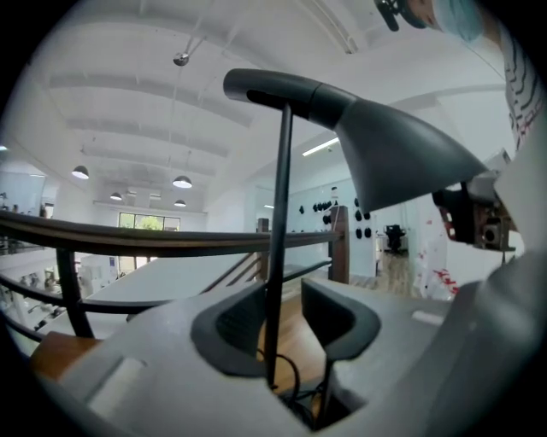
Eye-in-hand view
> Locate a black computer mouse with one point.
Can't see any black computer mouse
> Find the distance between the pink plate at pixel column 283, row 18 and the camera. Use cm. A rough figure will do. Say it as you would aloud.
Not visible
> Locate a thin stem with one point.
column 278, row 239
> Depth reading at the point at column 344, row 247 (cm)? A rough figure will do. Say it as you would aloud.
One hundred twenty-three centimetres
